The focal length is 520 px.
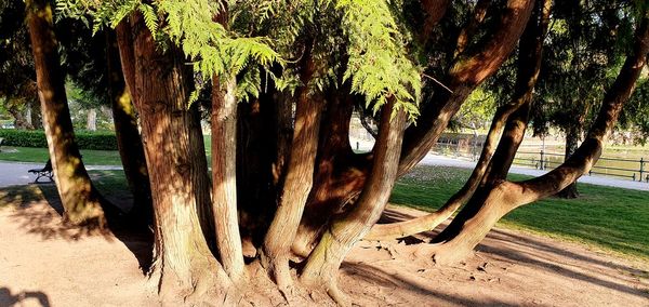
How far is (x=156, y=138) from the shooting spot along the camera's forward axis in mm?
5047

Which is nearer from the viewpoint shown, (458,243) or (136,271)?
(136,271)

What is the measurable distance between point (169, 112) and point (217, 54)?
2.44m

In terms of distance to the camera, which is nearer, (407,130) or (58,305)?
(58,305)

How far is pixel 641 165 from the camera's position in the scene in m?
20.6

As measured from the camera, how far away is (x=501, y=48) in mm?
5184

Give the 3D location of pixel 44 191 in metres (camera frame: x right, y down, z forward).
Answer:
(-5.63, 0.77, 10.45)

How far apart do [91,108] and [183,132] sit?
34556 mm

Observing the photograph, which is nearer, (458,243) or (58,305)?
(58,305)

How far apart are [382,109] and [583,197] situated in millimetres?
13318

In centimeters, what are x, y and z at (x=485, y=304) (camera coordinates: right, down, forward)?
(181, 170, 584)

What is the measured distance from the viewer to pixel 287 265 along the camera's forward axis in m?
5.61

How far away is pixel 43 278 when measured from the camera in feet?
18.6

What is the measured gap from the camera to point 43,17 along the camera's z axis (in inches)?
288

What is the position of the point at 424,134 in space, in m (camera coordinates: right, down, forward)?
(1.16, -0.22, 6.00)

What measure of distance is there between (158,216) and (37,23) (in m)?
3.89

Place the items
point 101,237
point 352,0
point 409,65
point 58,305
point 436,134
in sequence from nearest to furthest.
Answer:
point 352,0 < point 409,65 < point 58,305 < point 436,134 < point 101,237

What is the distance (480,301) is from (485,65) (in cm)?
266

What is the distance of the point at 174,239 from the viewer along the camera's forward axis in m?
5.21

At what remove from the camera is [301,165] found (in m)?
5.37

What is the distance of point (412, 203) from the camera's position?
1376 cm

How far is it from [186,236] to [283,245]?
1011mm

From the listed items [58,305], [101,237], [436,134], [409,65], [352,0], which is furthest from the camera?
[101,237]
